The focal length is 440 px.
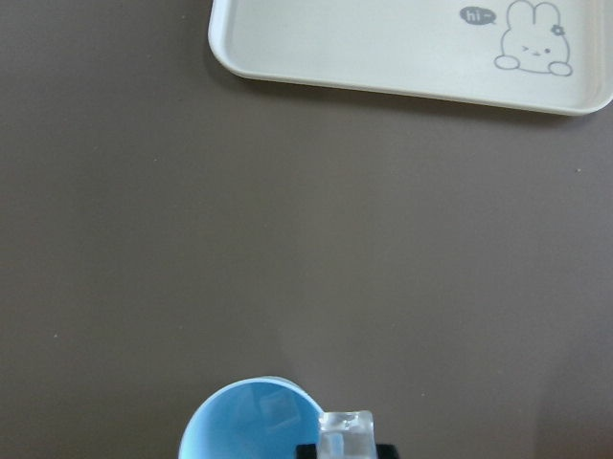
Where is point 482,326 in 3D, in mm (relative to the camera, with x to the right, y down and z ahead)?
(120, 68, 303)

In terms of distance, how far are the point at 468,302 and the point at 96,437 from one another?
26.3cm

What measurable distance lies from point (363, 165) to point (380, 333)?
12.0 cm

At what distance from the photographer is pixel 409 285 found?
12.11 inches

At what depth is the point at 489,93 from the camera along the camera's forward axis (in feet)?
1.094

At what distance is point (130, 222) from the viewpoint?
31.2 cm

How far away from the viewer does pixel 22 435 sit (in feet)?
0.934

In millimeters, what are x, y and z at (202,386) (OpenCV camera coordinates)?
(-69, 105, 292)

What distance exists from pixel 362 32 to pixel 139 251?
23.4 cm

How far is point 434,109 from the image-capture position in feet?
1.092

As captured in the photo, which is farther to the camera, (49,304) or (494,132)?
(494,132)

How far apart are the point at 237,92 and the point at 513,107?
0.207 meters

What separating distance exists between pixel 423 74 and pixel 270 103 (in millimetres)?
118

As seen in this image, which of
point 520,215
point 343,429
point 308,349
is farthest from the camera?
point 520,215

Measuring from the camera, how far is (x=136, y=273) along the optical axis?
30.6 cm

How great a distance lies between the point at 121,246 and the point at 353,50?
22.5 centimetres

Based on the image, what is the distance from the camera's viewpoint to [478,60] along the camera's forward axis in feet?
1.112

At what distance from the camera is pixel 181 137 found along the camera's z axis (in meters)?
0.325

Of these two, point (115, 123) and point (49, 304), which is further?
point (115, 123)

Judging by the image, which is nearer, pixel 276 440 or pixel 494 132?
pixel 276 440

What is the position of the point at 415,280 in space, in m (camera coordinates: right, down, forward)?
(0.075, 0.037, 0.308)

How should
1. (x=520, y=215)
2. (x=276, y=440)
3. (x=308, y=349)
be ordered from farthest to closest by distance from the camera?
(x=520, y=215), (x=308, y=349), (x=276, y=440)

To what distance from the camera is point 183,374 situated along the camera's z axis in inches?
11.56
